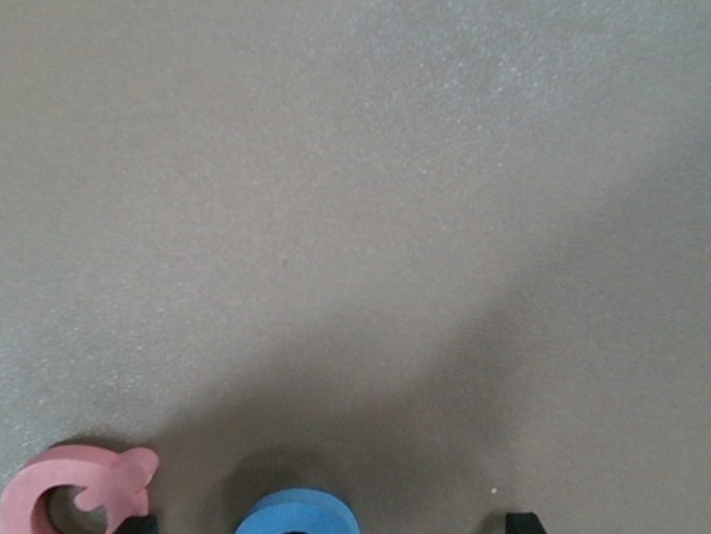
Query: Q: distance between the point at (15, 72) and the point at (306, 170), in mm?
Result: 71
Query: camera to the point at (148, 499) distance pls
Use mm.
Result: 151
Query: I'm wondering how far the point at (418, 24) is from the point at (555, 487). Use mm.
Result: 115
